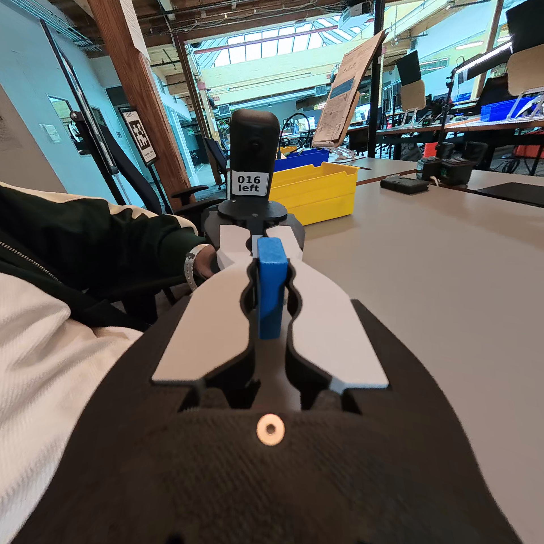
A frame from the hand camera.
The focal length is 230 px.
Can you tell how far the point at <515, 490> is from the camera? Roughly 0.132 m.
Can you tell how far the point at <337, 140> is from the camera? Roughly 1.105 m.
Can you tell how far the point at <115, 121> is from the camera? Roughly 4.913 m.
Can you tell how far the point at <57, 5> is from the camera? Roughly 3.508 m.
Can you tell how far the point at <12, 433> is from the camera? Roughly 0.149 m.
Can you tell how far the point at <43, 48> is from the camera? Roughly 3.318 m.
